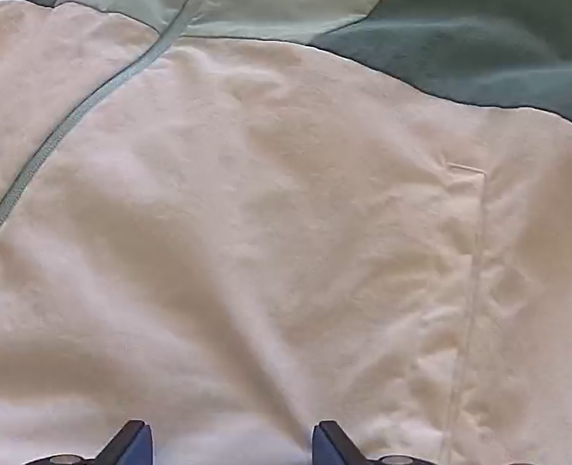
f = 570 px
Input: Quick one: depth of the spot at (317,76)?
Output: roughly 9.6 inches
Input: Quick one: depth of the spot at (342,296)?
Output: roughly 7.5 inches
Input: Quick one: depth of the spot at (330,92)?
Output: roughly 9.4 inches
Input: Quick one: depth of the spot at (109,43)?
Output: roughly 10.7 inches
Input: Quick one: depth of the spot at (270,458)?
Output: roughly 6.4 inches
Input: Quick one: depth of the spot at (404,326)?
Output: roughly 7.3 inches
